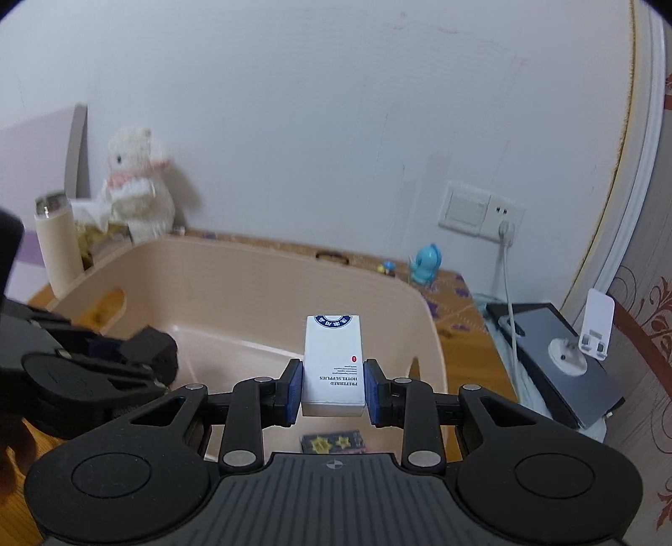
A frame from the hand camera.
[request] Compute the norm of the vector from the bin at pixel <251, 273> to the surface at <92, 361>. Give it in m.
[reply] 0.197 m
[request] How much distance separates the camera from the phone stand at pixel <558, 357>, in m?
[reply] 0.464 m
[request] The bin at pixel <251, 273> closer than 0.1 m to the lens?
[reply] Nope
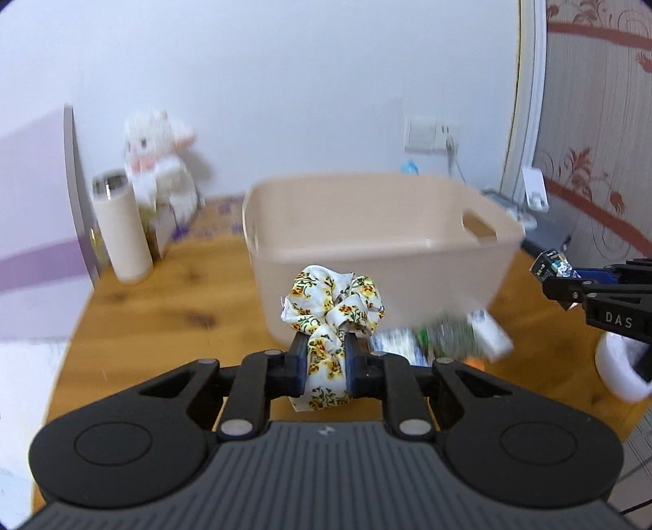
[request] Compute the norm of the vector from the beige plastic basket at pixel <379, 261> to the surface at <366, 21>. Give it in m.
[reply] 0.612 m
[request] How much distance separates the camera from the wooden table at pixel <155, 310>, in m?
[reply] 0.340 m
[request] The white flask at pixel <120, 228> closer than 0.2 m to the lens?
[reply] Nope
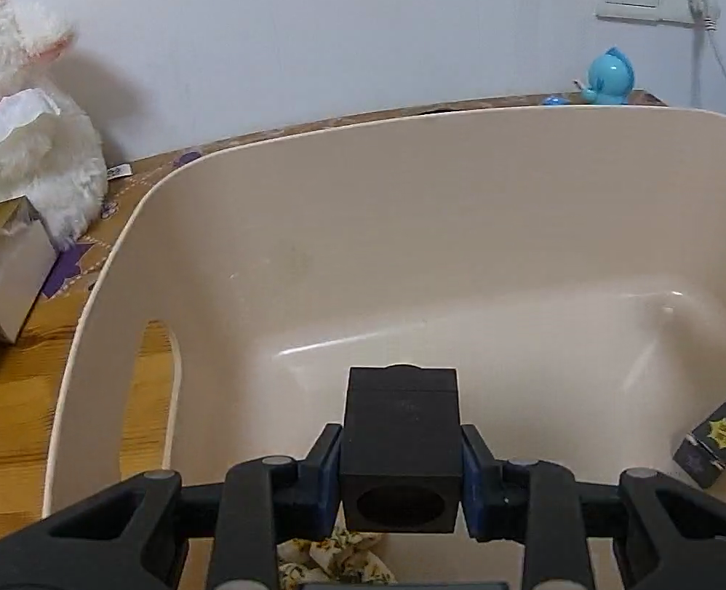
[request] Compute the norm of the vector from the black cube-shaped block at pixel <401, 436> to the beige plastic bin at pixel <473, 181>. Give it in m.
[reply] 0.150 m
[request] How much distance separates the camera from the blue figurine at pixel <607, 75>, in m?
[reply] 0.450 m
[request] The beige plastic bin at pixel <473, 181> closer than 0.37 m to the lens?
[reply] Yep
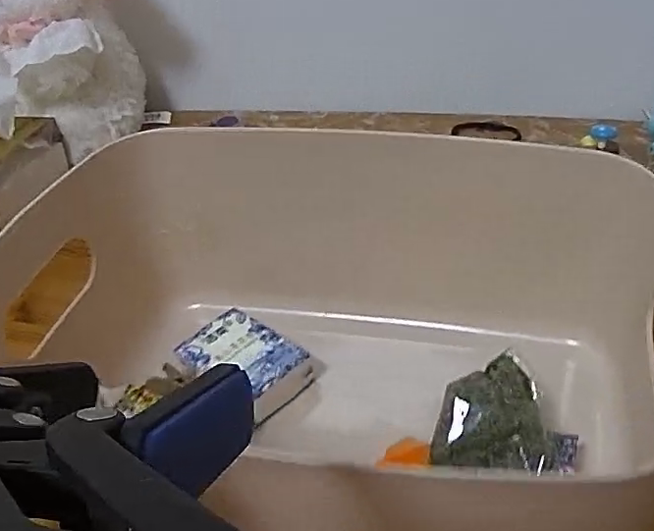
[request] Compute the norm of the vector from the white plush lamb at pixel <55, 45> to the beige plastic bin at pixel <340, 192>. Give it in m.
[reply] 0.327 m
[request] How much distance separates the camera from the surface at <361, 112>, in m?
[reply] 0.688 m
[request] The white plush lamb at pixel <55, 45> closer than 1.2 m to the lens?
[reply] Yep
